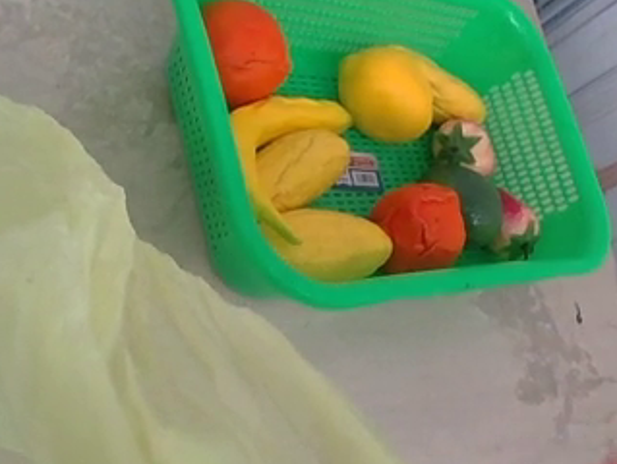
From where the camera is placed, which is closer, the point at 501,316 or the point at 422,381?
the point at 422,381

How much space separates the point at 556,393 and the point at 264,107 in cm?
37.0

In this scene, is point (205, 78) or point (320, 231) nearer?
point (205, 78)

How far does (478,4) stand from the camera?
655 mm

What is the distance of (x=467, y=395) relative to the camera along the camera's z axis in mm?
601

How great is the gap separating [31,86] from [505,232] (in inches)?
14.74

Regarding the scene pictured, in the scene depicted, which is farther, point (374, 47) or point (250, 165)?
point (374, 47)

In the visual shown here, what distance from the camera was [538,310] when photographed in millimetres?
696

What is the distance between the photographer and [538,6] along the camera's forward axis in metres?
0.945

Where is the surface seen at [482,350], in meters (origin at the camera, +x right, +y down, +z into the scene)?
(0.149, 0.102, 0.632)

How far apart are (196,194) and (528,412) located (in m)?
0.342

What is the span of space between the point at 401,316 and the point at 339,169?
0.129 meters

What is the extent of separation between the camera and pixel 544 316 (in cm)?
69.6

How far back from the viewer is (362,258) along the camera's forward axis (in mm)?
515

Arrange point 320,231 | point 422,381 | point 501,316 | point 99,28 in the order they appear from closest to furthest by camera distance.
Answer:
point 320,231, point 99,28, point 422,381, point 501,316

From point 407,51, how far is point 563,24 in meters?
0.390

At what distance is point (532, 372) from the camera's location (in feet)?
2.159

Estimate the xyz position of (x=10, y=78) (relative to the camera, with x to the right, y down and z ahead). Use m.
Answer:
(-0.184, -0.094, 0.485)

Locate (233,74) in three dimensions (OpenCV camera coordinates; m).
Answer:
(-0.049, -0.104, 0.514)

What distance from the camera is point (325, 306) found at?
43.0cm

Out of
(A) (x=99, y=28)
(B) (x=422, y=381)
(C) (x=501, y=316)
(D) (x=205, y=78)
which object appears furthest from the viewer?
(C) (x=501, y=316)

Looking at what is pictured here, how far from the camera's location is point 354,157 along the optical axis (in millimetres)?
621

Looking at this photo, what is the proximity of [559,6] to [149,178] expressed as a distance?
2.102 ft
